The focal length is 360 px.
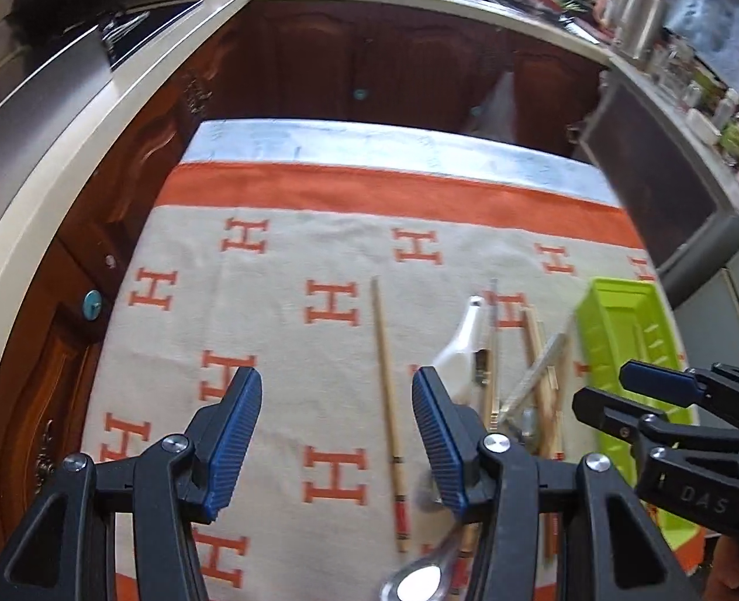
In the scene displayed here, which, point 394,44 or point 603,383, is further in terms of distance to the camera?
point 394,44

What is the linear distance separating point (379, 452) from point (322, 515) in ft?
0.22

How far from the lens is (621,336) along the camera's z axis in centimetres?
34.4

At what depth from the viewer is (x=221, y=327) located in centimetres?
29.5

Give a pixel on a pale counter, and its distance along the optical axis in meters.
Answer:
(55, 200), 0.236 meters

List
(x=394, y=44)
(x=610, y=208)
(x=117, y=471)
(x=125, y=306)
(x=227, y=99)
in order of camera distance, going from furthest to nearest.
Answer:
(x=394, y=44)
(x=227, y=99)
(x=610, y=208)
(x=125, y=306)
(x=117, y=471)

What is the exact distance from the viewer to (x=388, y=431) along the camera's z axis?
27.2 centimetres

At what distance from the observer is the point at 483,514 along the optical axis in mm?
72

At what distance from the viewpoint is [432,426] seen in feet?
0.33

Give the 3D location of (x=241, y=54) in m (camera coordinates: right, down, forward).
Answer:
(-0.319, -0.631, 0.724)

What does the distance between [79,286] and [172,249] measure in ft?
0.47

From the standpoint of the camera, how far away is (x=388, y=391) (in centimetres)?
28.7

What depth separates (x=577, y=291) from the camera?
36.9 centimetres

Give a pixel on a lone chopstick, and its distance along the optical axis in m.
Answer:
(386, 393), 0.287 m

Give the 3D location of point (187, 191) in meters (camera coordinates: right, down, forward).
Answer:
(-0.209, -0.124, 0.364)

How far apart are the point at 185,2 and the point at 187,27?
23.5 cm

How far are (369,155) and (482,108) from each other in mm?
743

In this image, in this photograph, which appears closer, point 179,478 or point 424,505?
point 179,478

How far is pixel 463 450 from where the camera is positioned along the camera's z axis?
82 mm

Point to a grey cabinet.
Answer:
(698, 189)
